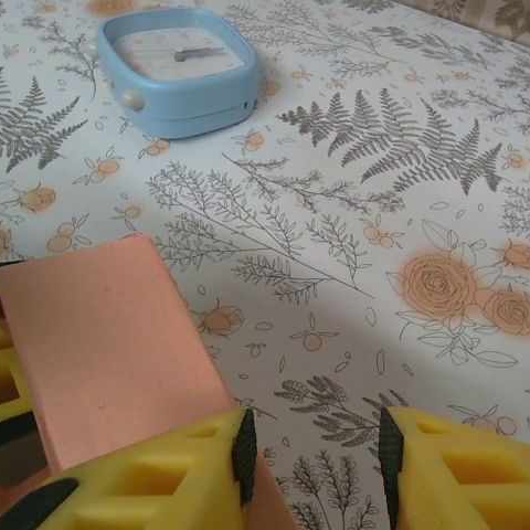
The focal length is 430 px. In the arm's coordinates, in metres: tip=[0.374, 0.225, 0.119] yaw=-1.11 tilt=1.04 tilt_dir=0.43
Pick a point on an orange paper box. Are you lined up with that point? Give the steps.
Orange paper box: pixel (119, 370)
Spot straight below the gripper: (304, 490)
Error right in the image ~ -0.047 m
Error up in the image ~ 0.015 m
Image right, in the arm's axes = (cos(yaw), sin(yaw)) = (cos(-1.11), sin(-1.11)) = (0.445, -0.896)
Image up, in the arm's axes = (-sin(yaw), cos(yaw)) = (0.896, 0.445)
Move = error right * image right + error up * image up = -0.047 * (0.445, -0.896) + 0.015 * (0.896, 0.445) = (-0.007, 0.049) m
New position = tip + move = (0.374, 0.225) + (-0.007, 0.049) = (0.367, 0.274) m
Distance to move = sqrt((-0.007)**2 + 0.049**2) = 0.049 m
Lined up (within 0.02 m)? 0.049 >= 0.02, so no
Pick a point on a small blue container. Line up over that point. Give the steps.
Small blue container: pixel (171, 109)
Spot straight below the gripper: (304, 490)
Error right in the image ~ -0.081 m
Error up in the image ~ 0.199 m
Image right, in the arm's axes = (cos(yaw), sin(yaw)) = (cos(-1.11), sin(-1.11)) = (0.445, -0.896)
Image up, in the arm's axes = (-sin(yaw), cos(yaw)) = (0.896, 0.445)
Move = error right * image right + error up * image up = -0.081 * (0.445, -0.896) + 0.199 * (0.896, 0.445) = (0.142, 0.161) m
New position = tip + move = (0.374, 0.225) + (0.142, 0.161) = (0.516, 0.386) m
Distance to move = sqrt(0.142**2 + 0.161**2) = 0.215 m
Lined up to begin with (within 0.02 m)? 0.215 >= 0.02, so no
